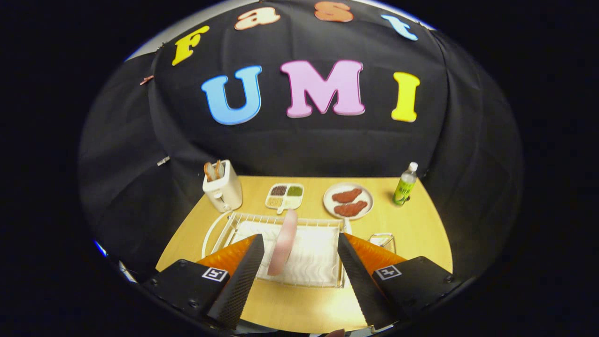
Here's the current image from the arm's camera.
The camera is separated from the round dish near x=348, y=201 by 58.4cm.
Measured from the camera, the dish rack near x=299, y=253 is 40.6cm away.
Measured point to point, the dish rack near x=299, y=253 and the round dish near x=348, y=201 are 30.5cm apart.
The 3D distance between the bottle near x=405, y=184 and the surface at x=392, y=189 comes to 16.5cm.
